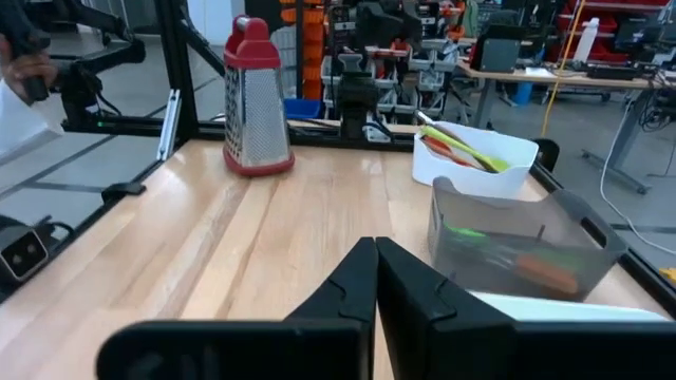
- What's the distance from my viewpoint to the point at (x=568, y=170) in cm?
= 275
- please estimate depth for the point at (x=400, y=26)
Use cm.
= 48
- Of the point at (x=437, y=69) and the point at (x=509, y=125), which is a longer way from the camera?
= point at (x=509, y=125)
- The point at (x=385, y=309) is how far from the point at (x=620, y=75) in cm?
= 291
- So which is further, the point at (x=385, y=309) or the point at (x=248, y=340)?
= point at (x=385, y=309)
- Give me the depth of the point at (x=620, y=75). Use cm.
= 221
- How far is the point at (x=568, y=170) from the point at (x=248, y=340) in cm?
= 330
